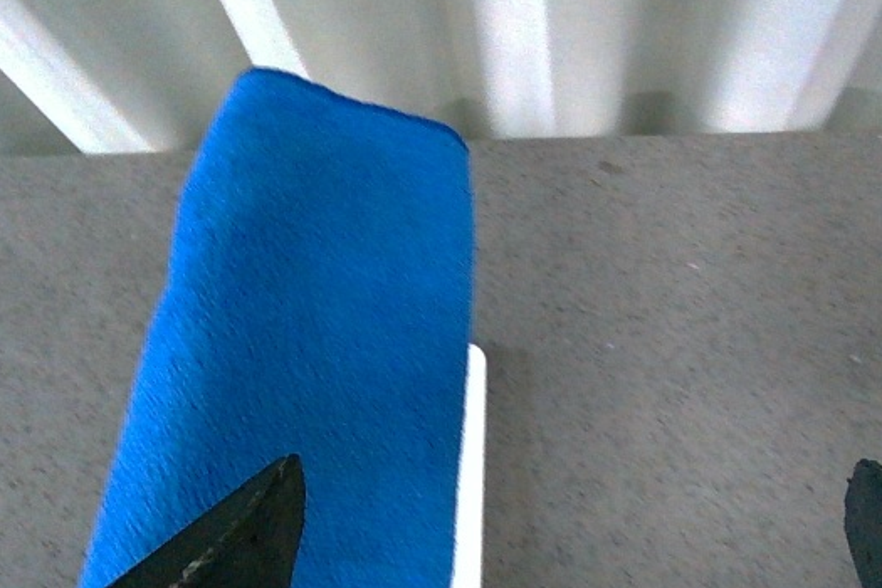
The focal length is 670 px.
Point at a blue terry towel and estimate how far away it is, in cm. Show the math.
Location: (311, 326)
Opposite edges: (131, 393), (461, 417)
Apparent size = √((461 − 131)² + (417 − 393)²) = 331 px
True size ≈ 10.5 cm
Depth = focal length × true size / apparent size = 670 × 10.5 / 331 = 21.3 cm
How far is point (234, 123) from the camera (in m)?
0.254
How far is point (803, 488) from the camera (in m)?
0.330
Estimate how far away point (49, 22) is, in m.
0.376
